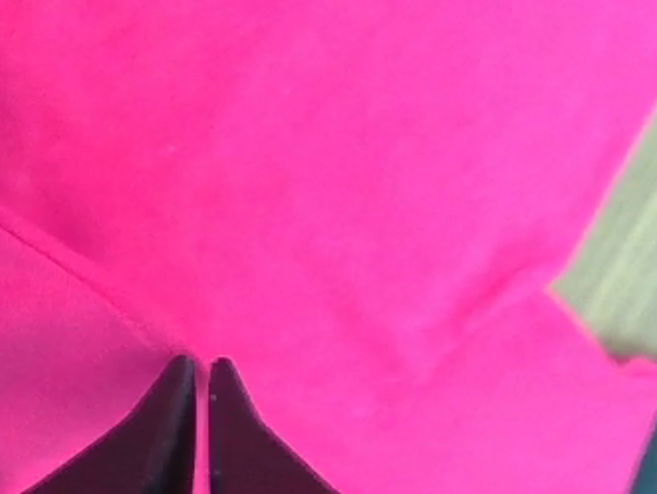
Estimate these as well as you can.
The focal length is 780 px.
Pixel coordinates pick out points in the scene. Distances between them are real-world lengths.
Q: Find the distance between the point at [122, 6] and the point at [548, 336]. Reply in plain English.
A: Roughly 0.180 m.
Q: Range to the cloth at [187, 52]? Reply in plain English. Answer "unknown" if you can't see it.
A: The depth is 0.180 m.
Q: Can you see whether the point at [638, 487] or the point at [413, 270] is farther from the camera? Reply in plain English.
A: Looks like the point at [638, 487].
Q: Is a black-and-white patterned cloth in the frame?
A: No
